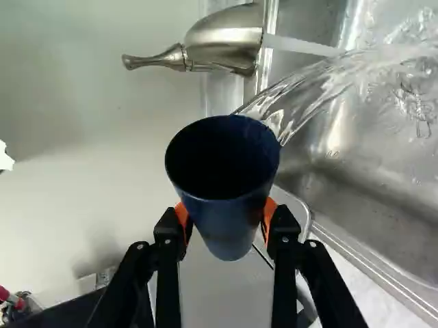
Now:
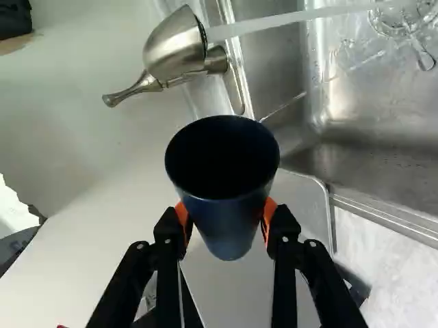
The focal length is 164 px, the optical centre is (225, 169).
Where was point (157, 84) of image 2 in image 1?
[182, 63]
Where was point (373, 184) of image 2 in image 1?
[350, 222]
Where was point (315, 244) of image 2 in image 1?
on the gripper
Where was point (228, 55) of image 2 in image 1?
[257, 62]
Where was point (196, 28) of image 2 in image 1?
[259, 29]
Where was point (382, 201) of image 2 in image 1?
[355, 239]
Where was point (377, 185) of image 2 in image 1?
[353, 224]
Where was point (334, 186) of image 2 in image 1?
[316, 214]
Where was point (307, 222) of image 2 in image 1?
hidden
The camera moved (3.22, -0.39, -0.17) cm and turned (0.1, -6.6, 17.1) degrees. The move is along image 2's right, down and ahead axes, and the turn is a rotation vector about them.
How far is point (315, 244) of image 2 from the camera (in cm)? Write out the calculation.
In image 1: it moves with the camera, so can't triangulate
Estimated depth ≈ 12.0 cm
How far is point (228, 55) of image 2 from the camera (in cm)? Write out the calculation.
In image 1: (257, 62)
Lens distortion: small
With the camera's turn undone = (257, 62) rotated by (-0.1, 6.6, -17.1) degrees = (243, 53)
Shift in x = 243 − 228 = 15 px
Pixels from centre = 243 − 225 = 18 px
Depth = (focal length × move right − pixels from centre × move ahead) ÷ shift = (164 × 3.22 − 18 × (-0.17)) ÷ 15 = (528.08 − (-3.06)) ÷ 15 = 531.14 ÷ 15 = 35.4 cm
